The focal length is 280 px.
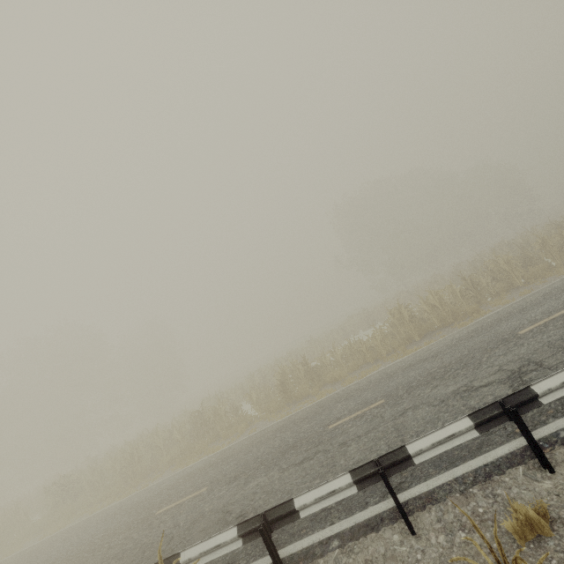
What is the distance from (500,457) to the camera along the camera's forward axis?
422 cm

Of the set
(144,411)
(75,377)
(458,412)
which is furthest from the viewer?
(144,411)

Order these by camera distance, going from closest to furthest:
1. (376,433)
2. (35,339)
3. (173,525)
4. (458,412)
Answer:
(458,412)
(376,433)
(173,525)
(35,339)

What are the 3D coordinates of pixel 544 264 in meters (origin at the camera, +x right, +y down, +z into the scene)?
(12.38, -0.81, 13.32)

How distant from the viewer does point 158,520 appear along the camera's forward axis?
796 centimetres

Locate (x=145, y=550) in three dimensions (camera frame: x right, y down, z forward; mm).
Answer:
(-3248, 6401, 6727)

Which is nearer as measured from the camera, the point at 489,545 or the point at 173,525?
the point at 489,545

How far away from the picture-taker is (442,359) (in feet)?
28.5

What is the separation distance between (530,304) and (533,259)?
7.77 metres

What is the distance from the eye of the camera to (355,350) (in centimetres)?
1510

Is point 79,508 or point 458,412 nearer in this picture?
point 458,412

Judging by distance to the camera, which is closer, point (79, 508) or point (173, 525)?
point (173, 525)

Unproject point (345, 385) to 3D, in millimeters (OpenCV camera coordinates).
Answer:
(2700, 4438, 12086)

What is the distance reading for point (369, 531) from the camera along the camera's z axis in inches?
167

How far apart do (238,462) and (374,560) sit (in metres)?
6.33

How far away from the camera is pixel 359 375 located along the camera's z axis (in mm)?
12594
